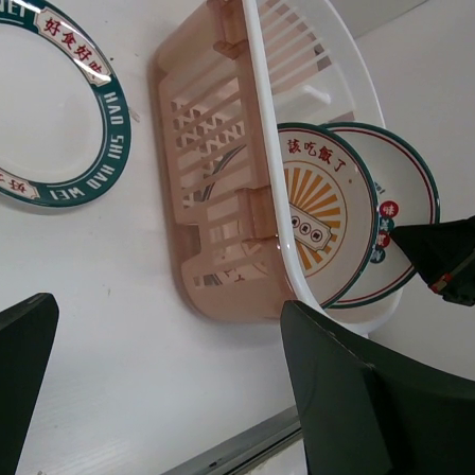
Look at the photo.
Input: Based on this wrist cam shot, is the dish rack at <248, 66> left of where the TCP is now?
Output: No.
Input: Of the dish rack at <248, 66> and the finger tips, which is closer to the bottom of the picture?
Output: The finger tips.
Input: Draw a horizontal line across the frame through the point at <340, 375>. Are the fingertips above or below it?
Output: Above.
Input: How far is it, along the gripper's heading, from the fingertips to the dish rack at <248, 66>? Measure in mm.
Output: 278 millimetres.
